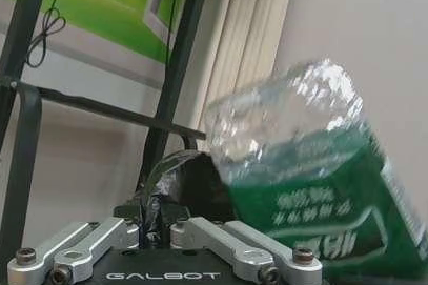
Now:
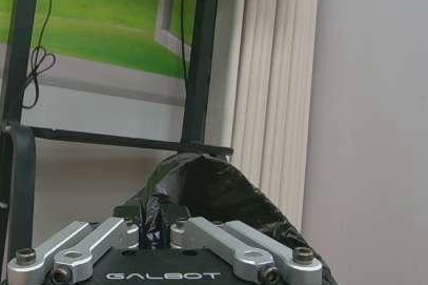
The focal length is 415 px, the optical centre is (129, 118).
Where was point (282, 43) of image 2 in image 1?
[252, 45]
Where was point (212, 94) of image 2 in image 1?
[186, 81]
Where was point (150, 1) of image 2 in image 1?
out of view
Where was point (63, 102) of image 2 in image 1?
[52, 66]
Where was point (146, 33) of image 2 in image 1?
[136, 13]
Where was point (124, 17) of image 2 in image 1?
out of view
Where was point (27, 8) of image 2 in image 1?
out of view
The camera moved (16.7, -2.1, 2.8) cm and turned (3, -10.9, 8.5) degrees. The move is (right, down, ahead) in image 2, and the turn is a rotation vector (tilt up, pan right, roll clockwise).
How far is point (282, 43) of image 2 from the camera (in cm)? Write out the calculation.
In image 1: (252, 45)
Lens distortion: small
Without the rotation = (252, 45) rotated by (-3, 10.9, -8.5) degrees = (330, 38)
Parallax in x = 330 - 282 = 48 px
Pixels from centre = 330 - 129 = 201 px
Depth = (focal length * move right - pixels from centre * move ahead) / parallax = (415 * 16.7 - 201 * 2.8) / 48 = (6930.5 - 562.8) / 48 = 6367.7 / 48 = 132.7 cm
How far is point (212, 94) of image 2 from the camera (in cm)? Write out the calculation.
In image 1: (186, 81)
Lens distortion: small
Without the rotation = (186, 81) rotated by (-3, 10.9, -8.5) degrees = (264, 87)
Parallax in x = 264 - 212 = 52 px
Pixels from centre = 264 - 129 = 135 px
Depth = (focal length * move right - pixels from centre * move ahead) / parallax = (415 * 16.7 - 135 * 2.8) / 52 = (6930.5 - 378) / 52 = 6552.5 / 52 = 126.0 cm
